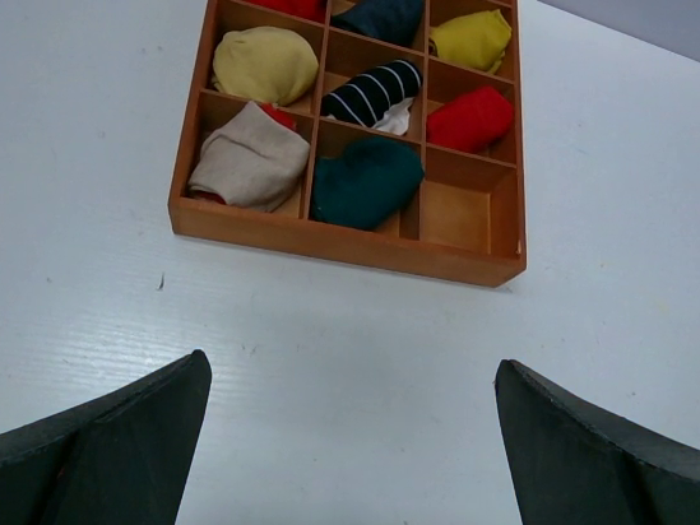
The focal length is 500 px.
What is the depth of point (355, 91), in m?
0.382
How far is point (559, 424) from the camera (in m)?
0.099
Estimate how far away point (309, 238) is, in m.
0.353
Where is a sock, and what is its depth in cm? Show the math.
Pixel: (361, 102)
Edges: (359, 75), (384, 113)
Size in the image = √((384 − 359)² + (113 − 75)²) = 45 px
Actual size ≈ 3.5 cm
Distance = focal length × actual size / size in the image = 500 × 3.5 / 45 = 38.9 cm
